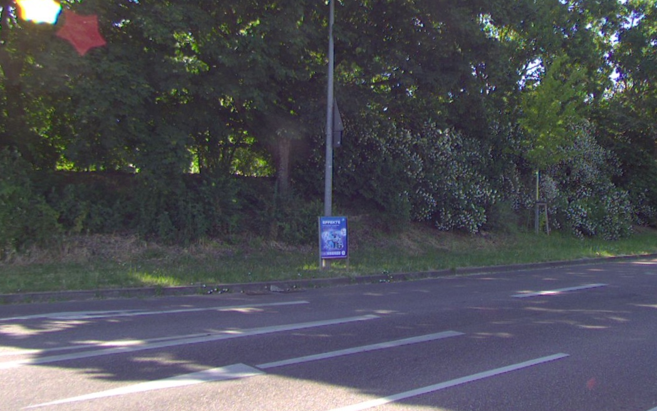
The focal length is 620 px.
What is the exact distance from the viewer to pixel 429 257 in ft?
52.6

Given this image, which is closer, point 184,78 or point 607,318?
point 607,318

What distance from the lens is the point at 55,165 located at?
666 inches

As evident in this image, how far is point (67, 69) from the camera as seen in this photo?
11722 millimetres

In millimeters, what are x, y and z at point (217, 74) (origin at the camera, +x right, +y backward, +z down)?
(-2460, -13936, -2807)

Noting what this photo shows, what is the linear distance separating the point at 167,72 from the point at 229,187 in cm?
454

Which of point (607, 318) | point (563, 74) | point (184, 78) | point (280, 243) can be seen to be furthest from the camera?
point (563, 74)

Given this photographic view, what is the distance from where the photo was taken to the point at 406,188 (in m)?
20.2

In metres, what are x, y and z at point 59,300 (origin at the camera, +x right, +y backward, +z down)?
(-4.28, -9.99, 1.45)

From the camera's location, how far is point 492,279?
1317 centimetres

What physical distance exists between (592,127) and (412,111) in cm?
1105

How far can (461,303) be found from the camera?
32.1ft

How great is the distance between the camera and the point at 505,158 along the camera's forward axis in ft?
81.9

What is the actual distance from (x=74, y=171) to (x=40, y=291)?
6934mm

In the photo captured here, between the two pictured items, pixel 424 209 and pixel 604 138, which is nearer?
pixel 424 209

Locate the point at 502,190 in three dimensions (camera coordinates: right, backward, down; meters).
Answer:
(6.61, -23.43, -0.54)

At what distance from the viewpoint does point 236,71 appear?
558 inches

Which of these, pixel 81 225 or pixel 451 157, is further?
pixel 451 157

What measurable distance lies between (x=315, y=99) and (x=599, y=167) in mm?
16394

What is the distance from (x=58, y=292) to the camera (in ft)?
33.4

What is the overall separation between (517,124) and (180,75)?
16.9 m

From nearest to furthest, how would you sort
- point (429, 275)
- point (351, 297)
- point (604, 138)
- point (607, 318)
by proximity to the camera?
point (607, 318) < point (351, 297) < point (429, 275) < point (604, 138)

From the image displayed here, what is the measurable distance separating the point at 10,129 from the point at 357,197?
9.96 meters
